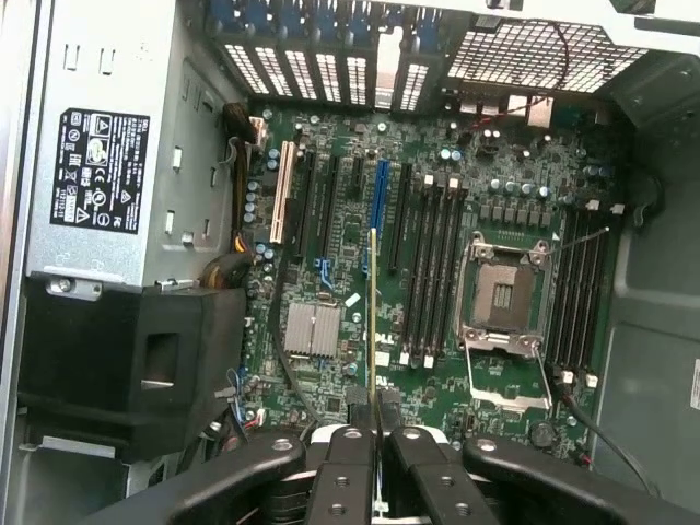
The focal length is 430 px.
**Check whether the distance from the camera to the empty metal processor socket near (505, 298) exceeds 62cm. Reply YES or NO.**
NO

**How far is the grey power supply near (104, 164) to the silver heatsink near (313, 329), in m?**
around 0.204m

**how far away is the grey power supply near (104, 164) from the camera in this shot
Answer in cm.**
around 23.2cm

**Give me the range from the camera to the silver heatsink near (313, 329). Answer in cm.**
around 37.0cm

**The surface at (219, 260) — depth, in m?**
around 0.311m

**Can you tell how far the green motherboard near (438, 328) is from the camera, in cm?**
around 36.9cm

